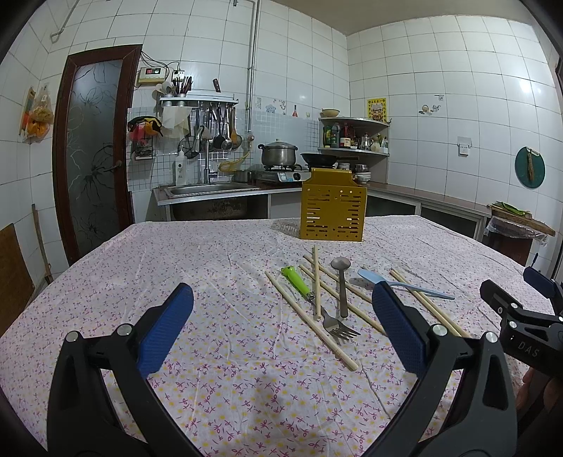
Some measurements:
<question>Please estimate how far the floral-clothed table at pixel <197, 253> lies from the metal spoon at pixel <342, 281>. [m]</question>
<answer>The straight-line distance between the floral-clothed table at pixel <197, 253> and the metal spoon at pixel <342, 281> is 0.278 m.</answer>
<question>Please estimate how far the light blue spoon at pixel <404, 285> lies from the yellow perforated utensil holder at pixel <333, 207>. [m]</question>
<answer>The straight-line distance between the light blue spoon at pixel <404, 285> and the yellow perforated utensil holder at pixel <333, 207> is 0.248 m.</answer>
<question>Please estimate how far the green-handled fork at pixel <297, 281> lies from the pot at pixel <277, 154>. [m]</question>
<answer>The straight-line distance between the green-handled fork at pixel <297, 281> and the pot at pixel <277, 154> is 1.255 m.</answer>
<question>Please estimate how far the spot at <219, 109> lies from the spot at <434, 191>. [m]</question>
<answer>The straight-line distance between the spot at <219, 109> and the spot at <434, 191> is 1.988 m.</answer>
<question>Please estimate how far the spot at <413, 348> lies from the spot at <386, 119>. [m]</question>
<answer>The straight-line distance between the spot at <413, 348> and the spot at <386, 119> is 2.447 m.</answer>
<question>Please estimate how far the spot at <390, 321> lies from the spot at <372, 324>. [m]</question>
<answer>The straight-line distance between the spot at <390, 321> and the spot at <372, 324> is 0.172 m.</answer>
